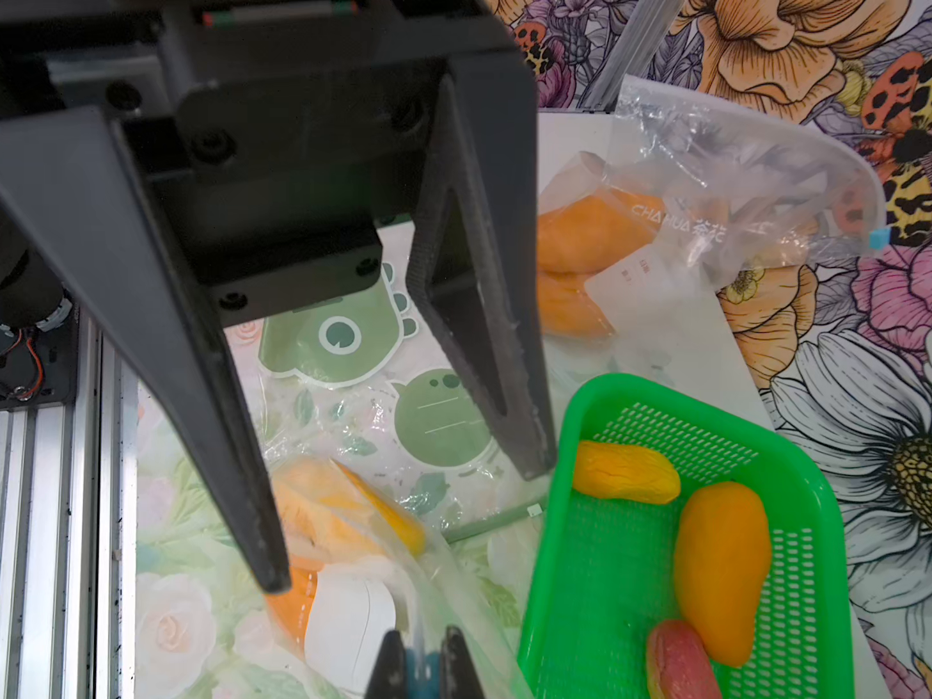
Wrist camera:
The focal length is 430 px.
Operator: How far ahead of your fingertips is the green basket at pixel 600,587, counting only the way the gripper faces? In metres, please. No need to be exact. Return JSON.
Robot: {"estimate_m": 0.24}
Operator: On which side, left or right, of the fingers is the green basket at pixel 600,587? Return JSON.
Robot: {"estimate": "right"}
